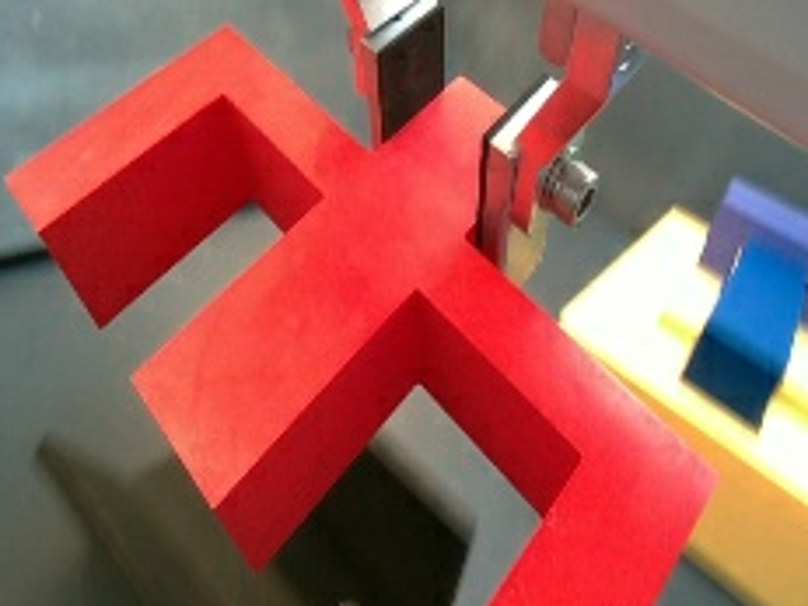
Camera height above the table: 0.178 m
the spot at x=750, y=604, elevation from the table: 0.000 m
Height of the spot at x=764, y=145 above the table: 0.102 m
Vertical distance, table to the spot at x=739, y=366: 0.073 m
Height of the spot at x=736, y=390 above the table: 0.064 m
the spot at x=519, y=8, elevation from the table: 0.117 m
